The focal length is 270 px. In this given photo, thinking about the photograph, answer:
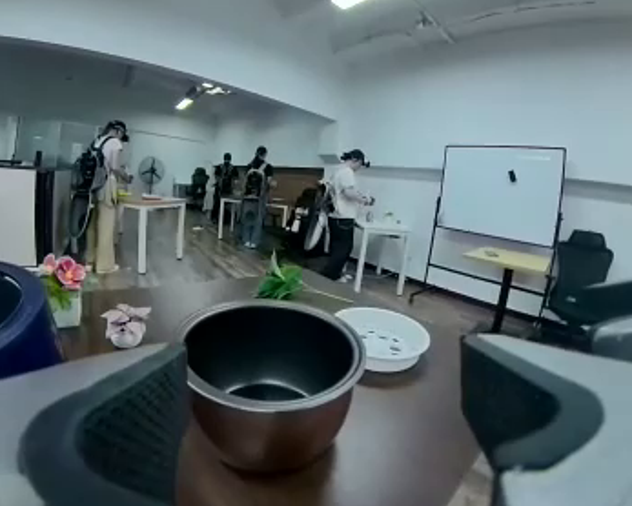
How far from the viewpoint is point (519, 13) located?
160.8cm

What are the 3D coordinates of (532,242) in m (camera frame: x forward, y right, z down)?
(2.045, 1.901, -0.028)

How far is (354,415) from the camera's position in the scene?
0.394 metres

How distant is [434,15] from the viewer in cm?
207.6

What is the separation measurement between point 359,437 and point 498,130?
294.8 centimetres

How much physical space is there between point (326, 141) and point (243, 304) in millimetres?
3785

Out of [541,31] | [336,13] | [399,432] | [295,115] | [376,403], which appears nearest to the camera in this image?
[399,432]

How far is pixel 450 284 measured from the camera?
2858mm

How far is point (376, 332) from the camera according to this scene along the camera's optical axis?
0.647 meters

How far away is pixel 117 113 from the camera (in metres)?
4.603

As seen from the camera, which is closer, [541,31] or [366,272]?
[541,31]

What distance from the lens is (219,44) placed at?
7.676ft

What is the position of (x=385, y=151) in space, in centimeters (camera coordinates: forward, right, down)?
(323.6, 87.9, -126.4)

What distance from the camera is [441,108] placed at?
2.614 m

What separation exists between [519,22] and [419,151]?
179.4 centimetres

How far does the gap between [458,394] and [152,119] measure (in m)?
6.131

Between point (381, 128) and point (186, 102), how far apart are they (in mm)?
3990

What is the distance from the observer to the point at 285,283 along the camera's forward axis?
0.773m

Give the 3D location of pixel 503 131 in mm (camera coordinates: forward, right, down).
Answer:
(2199, 1860, -1141)

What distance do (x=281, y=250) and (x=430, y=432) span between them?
12.488 feet

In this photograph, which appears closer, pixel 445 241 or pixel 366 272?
pixel 445 241

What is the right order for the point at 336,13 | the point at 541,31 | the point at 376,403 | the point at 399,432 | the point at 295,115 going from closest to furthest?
the point at 399,432
the point at 376,403
the point at 541,31
the point at 336,13
the point at 295,115
